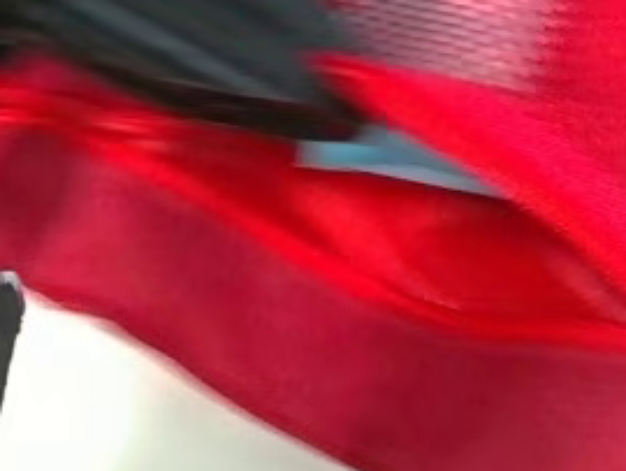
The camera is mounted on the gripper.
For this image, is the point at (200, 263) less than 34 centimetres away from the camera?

Yes.

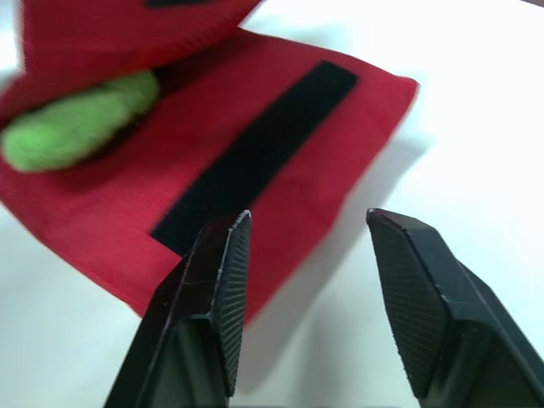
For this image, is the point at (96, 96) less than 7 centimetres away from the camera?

No.

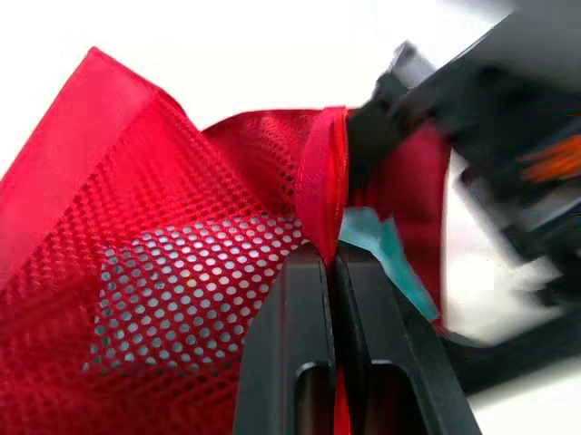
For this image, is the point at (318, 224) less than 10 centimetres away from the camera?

Yes.

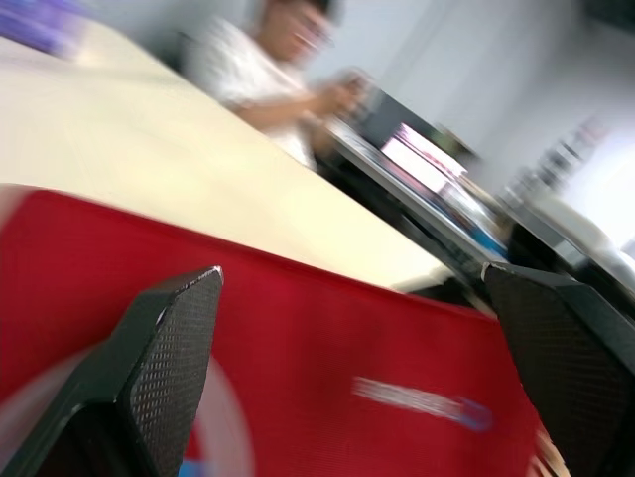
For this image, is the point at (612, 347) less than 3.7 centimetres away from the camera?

No.

